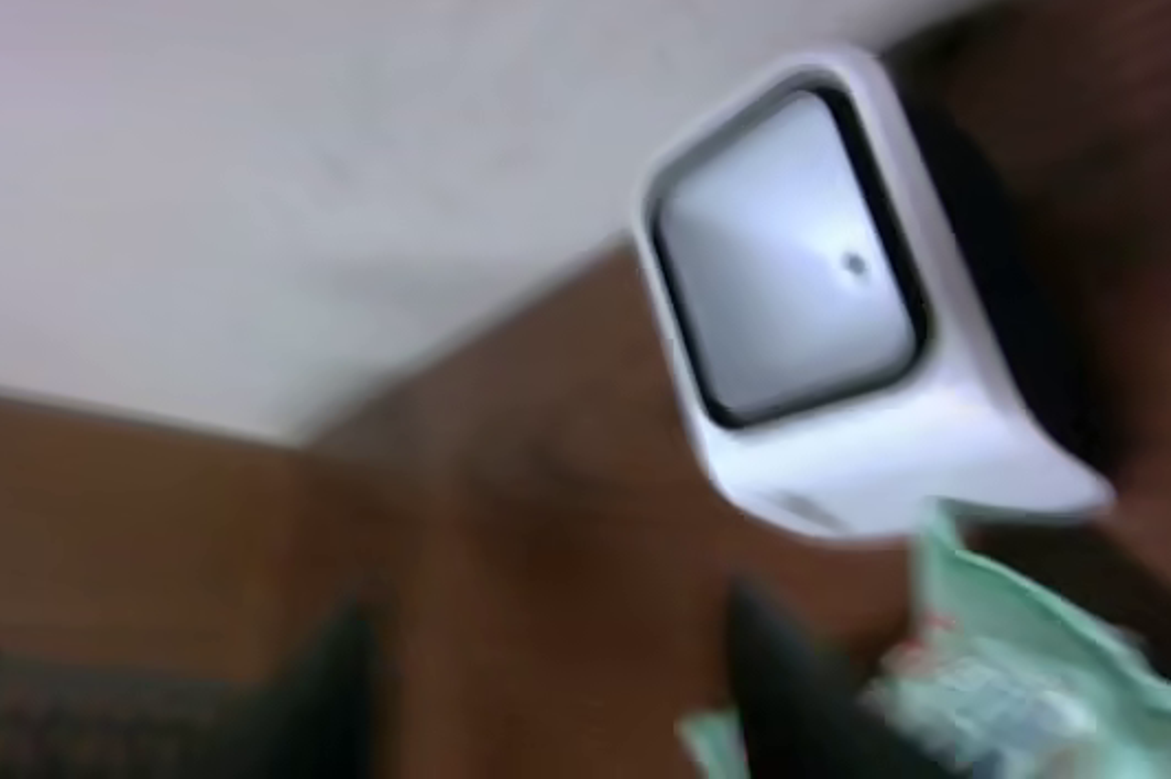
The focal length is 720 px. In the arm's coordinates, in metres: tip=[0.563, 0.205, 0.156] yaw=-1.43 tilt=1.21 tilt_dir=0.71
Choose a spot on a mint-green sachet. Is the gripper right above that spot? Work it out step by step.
Mint-green sachet: pixel (1018, 681)
Spot straight below the gripper: (1018, 690)
Gap right in the picture ≈ 0.001 m
Gap up in the picture ≈ 0.002 m
Picture right, in the arm's axes = (cos(yaw), sin(yaw)) = (cos(-1.43), sin(-1.43)) = (0.140, -0.990)
Picture up, in the arm's axes = (-sin(yaw), cos(yaw)) = (0.990, 0.140)
Move = gap right × picture right + gap up × picture up = 0.001 × (0.140, -0.990) + 0.002 × (0.990, 0.140) = (0.002, -0.001) m
New position = tip + move = (0.563, 0.205) + (0.002, -0.001) = (0.565, 0.204) m
Length of the move = √(0.002² + (-0.001)²) = 0.002 m
Lined up (within 0.02 m)? 0.002 < 0.02, so yes
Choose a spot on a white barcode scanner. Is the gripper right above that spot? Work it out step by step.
White barcode scanner: pixel (808, 298)
Spot straight below the gripper: (1018, 690)
Gap right in the picture ≈ 0.001 m
Gap up in the picture ≈ 0.088 m
Picture right, in the arm's axes = (cos(yaw), sin(yaw)) = (cos(-1.43), sin(-1.43)) = (0.140, -0.990)
Picture up, in the arm's axes = (-sin(yaw), cos(yaw)) = (0.990, 0.140)
Move = gap right × picture right + gap up × picture up = 0.001 × (0.140, -0.990) + 0.088 × (0.990, 0.140) = (0.087, 0.011) m
New position = tip + move = (0.563, 0.205) + (0.087, 0.011) = (0.650, 0.216) m
Length of the move = √(0.087² + 0.011²) = 0.088 m
Lined up (within 0.02 m)? 0.088 ≥ 0.02, so no
